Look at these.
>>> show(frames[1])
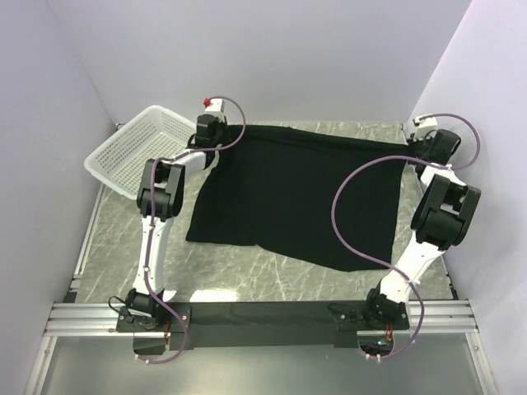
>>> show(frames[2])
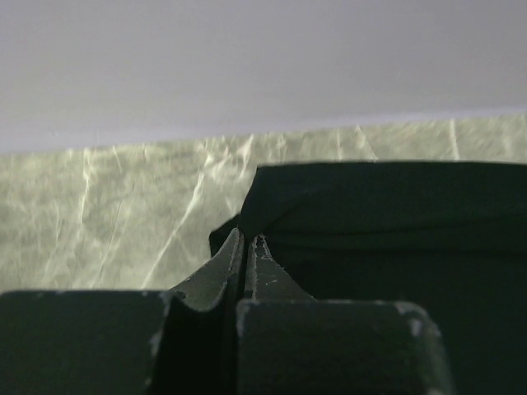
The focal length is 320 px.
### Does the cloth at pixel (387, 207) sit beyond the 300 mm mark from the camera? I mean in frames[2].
No

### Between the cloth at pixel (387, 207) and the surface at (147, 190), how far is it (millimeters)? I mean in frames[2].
About 152 mm

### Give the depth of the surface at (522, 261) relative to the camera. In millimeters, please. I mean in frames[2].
About 212 mm

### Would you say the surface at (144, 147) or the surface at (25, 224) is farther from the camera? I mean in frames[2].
The surface at (144, 147)

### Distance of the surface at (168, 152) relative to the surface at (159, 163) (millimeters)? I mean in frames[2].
About 10 mm

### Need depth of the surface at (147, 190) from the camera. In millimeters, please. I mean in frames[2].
About 199 mm

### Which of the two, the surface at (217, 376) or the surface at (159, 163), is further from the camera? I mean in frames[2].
The surface at (159, 163)

